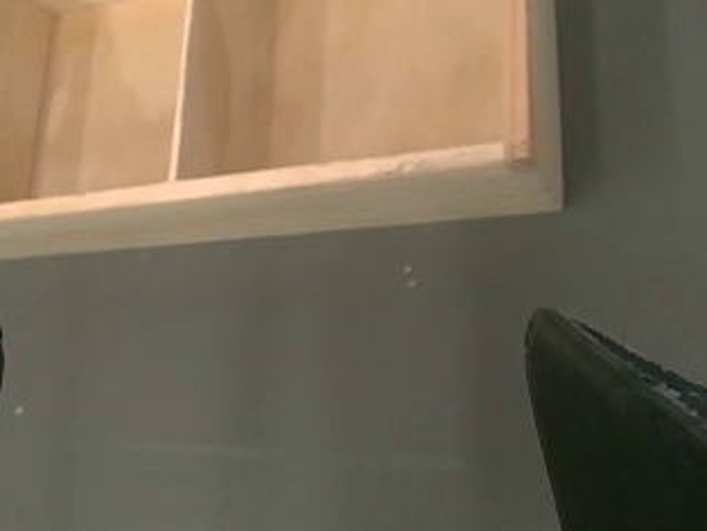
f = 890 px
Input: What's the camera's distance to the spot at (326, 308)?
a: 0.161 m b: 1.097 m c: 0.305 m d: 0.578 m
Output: c: 0.305 m
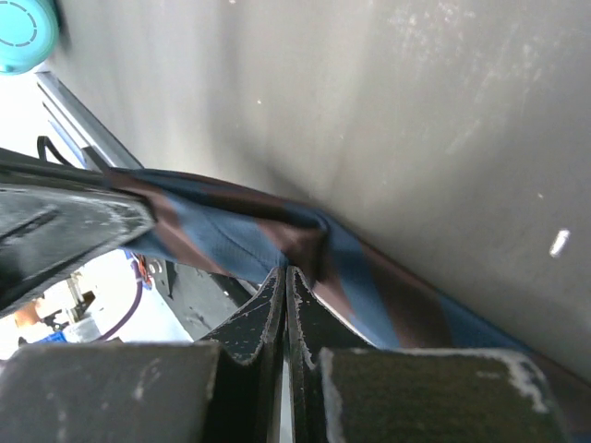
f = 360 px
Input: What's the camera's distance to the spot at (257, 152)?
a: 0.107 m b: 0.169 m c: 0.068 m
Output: b: 0.169 m
